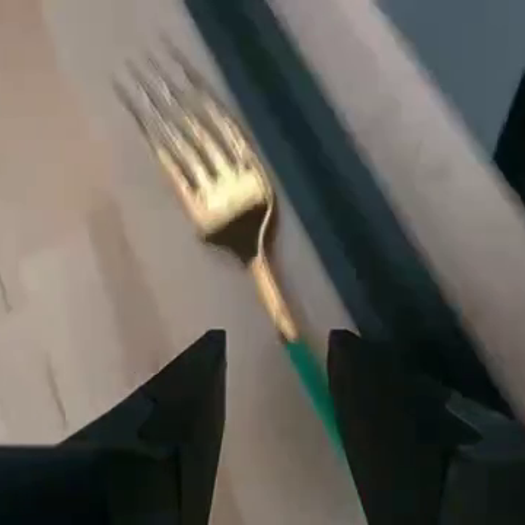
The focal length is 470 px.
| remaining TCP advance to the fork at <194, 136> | 51 mm |
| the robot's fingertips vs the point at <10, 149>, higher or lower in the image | Lower |
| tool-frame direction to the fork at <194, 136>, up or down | Up |
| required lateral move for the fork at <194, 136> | Left |
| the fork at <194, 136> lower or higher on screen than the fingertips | Higher |
